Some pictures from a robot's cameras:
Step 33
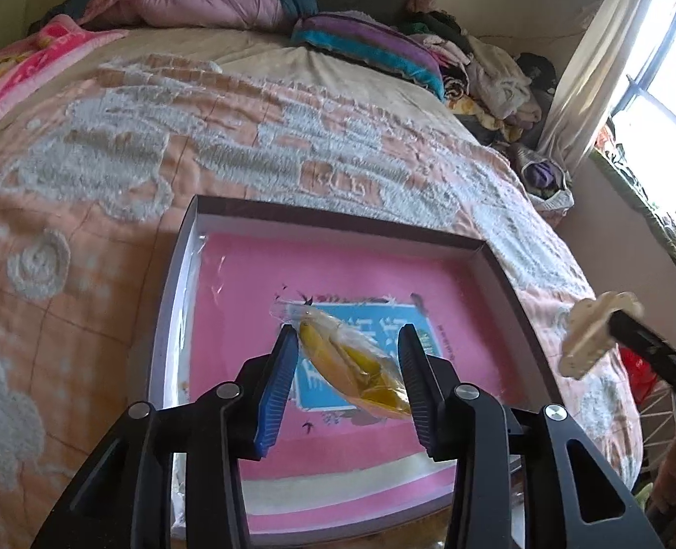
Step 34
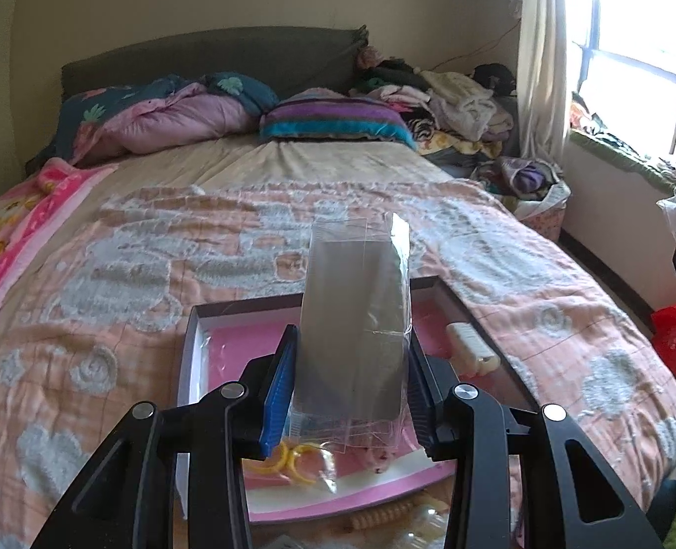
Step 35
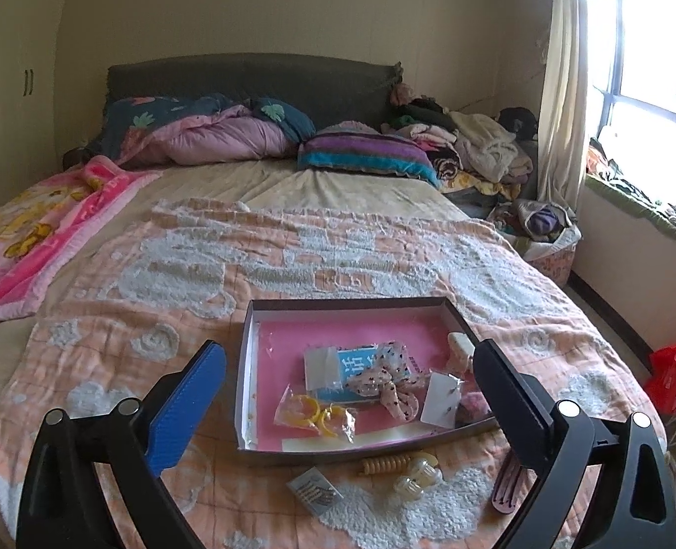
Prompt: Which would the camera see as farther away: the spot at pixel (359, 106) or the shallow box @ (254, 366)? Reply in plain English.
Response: The spot at pixel (359, 106).

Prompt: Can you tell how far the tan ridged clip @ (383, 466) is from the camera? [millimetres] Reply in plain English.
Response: The camera is 251 millimeters from the tan ridged clip @ (383, 466).

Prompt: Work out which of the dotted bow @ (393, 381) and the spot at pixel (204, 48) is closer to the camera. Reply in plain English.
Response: That would be the dotted bow @ (393, 381).

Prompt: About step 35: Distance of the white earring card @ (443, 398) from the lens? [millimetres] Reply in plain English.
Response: Around 312 millimeters.

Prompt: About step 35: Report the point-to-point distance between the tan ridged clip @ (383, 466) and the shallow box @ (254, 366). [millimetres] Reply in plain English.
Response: Estimated: 192 millimeters.

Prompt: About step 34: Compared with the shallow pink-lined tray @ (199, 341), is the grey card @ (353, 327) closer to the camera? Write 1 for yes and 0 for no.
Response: 1

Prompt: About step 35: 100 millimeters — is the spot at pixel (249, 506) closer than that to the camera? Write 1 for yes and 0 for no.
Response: 0

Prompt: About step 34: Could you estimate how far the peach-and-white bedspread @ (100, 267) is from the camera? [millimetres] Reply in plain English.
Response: 393 millimeters from the camera.

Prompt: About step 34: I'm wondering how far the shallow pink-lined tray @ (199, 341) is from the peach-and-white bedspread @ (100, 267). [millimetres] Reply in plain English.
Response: Best guess: 274 millimeters.

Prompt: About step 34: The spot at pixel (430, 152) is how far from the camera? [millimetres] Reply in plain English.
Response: 1503 millimeters from the camera.

